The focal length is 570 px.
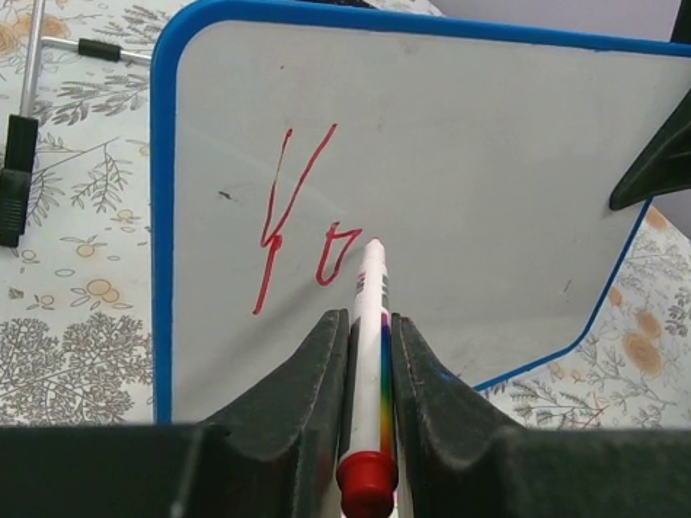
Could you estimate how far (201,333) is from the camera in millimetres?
199

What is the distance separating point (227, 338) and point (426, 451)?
0.15 m

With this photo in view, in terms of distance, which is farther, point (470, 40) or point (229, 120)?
point (470, 40)

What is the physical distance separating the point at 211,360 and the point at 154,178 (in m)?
0.07

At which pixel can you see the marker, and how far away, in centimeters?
[370,285], 16.8 centimeters

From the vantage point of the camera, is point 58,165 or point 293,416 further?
point 58,165

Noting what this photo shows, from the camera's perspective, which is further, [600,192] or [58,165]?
[58,165]

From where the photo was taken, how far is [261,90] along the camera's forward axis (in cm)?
16.4

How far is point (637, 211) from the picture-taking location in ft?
1.11

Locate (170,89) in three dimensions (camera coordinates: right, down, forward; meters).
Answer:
(-0.046, -0.044, 0.152)

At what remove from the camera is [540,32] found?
21.4cm

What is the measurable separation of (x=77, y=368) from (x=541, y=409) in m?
0.28

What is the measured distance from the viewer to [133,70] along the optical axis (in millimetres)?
406

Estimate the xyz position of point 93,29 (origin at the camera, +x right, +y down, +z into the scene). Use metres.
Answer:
(-0.179, -0.163, 0.413)

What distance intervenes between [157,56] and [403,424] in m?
0.11

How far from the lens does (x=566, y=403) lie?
0.39 m

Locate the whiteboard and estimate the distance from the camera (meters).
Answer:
(504, 150), 0.238 meters

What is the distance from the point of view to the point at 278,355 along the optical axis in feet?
0.74

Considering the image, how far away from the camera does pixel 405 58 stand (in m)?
0.18
